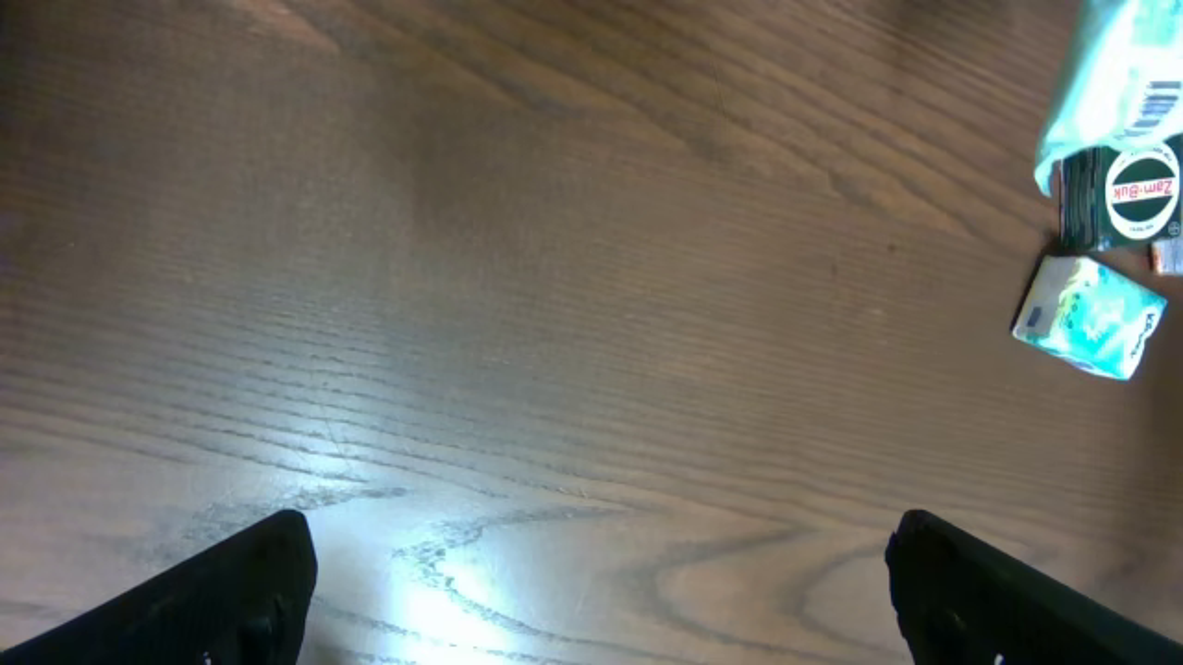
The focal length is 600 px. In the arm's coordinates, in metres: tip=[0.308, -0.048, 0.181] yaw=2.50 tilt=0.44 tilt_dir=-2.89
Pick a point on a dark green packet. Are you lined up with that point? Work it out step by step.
Dark green packet: pixel (1119, 185)
Going straight down, the gripper lands at: (474, 359)
Gap right in the image ~ 0.361 m
Gap up in the image ~ 0.093 m
Image right, in the arm's axes = (cos(yaw), sin(yaw)) = (cos(2.50), sin(2.50)) = (-0.801, 0.598)
Image up, in the arm's axes = (-sin(yaw), cos(yaw)) = (-0.598, -0.801)
Move = gap right * image right + gap up * image up = 0.361 * (-0.801, 0.598) + 0.093 * (-0.598, -0.801) = (-0.345, 0.141) m
Target = tip + move = (0.308, -0.048) + (-0.345, 0.141) = (-0.037, 0.093) m
Distance to move = sqrt((-0.345)**2 + 0.141**2) = 0.373 m
Lined up (within 0.02 m)? 0.373 >= 0.02, so no
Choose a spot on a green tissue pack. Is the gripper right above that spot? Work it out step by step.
Green tissue pack: pixel (1091, 314)
Going straight down, the gripper lands at: (474, 359)
Gap right in the image ~ 0.352 m
Gap up in the image ~ 0.018 m
Image right, in the arm's axes = (cos(yaw), sin(yaw)) = (cos(2.50), sin(2.50)) = (-0.801, 0.598)
Image up, in the arm's axes = (-sin(yaw), cos(yaw)) = (-0.598, -0.801)
Move = gap right * image right + gap up * image up = 0.352 * (-0.801, 0.598) + 0.018 * (-0.598, -0.801) = (-0.293, 0.196) m
Target = tip + move = (0.308, -0.048) + (-0.293, 0.196) = (0.015, 0.148) m
Distance to move = sqrt((-0.293)**2 + 0.196**2) = 0.353 m
Lined up (within 0.02 m)? 0.353 >= 0.02, so no
